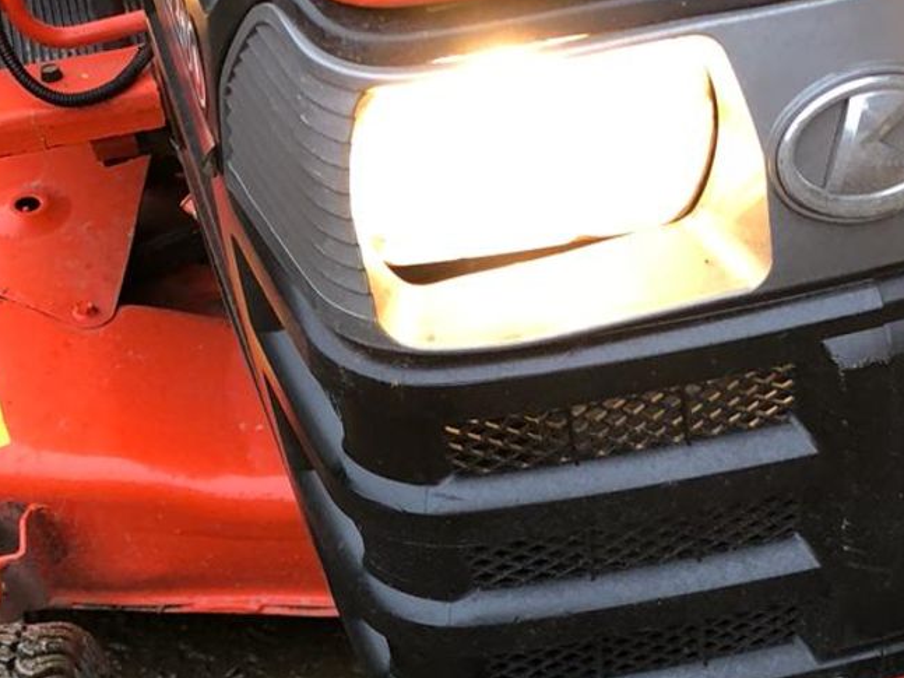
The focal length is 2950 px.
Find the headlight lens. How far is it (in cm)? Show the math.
Pixel: (558, 192)
Edges: (358, 218), (760, 160)
Span in pixels = sqrt((760 - 358)**2 + (218 - 160)**2) = 406 px
Actual span ~ 17.4 cm
Depth = focal length * actual span / span in pixels = 2950 * 17.4 / 406 = 126.4 cm
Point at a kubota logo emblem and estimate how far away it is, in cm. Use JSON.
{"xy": [868, 146], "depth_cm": 127.8}
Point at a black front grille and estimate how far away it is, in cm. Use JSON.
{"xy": [788, 475], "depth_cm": 136.4}
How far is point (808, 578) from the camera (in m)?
1.409
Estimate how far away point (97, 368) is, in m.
2.102
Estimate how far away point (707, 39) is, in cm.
125.5
